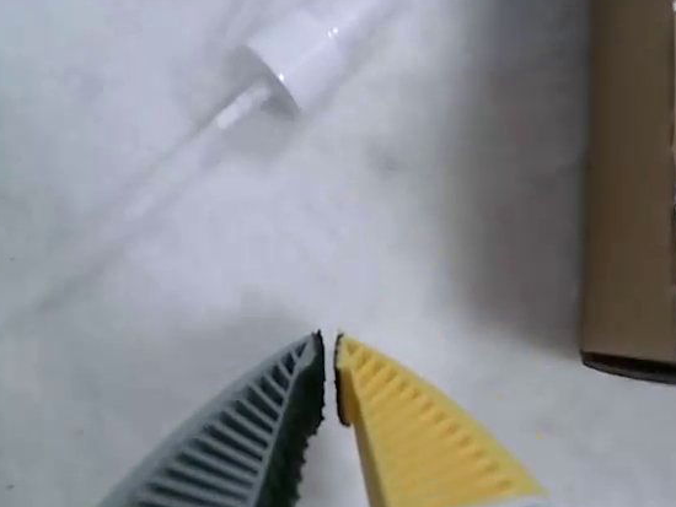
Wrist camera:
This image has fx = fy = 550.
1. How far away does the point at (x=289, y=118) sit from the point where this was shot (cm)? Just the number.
16.0
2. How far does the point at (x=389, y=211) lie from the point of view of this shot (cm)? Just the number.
15.3
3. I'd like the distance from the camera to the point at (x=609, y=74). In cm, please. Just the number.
14.0
